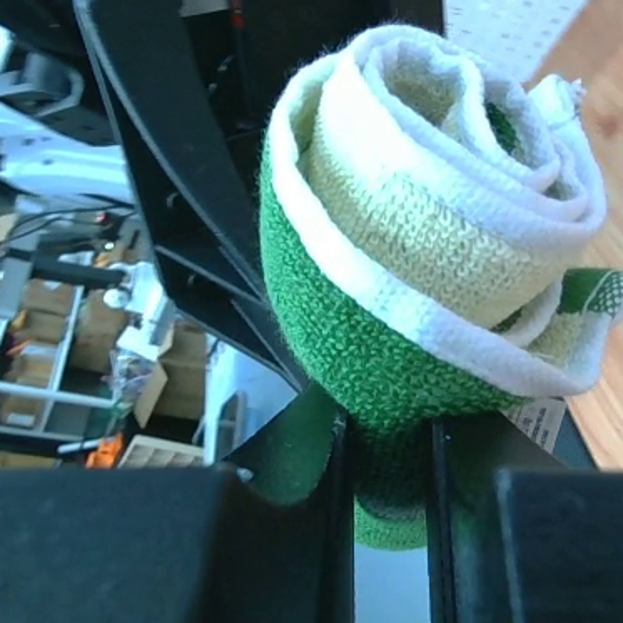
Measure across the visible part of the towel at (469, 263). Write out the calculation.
Actual size: about 5.2 cm
Edges: (278, 323), (602, 222)
Apparent size = sqrt((602 - 278)^2 + (323 - 222)^2) = 339 px
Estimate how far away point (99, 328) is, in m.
4.688
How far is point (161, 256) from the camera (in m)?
0.197
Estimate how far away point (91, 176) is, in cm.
45.7
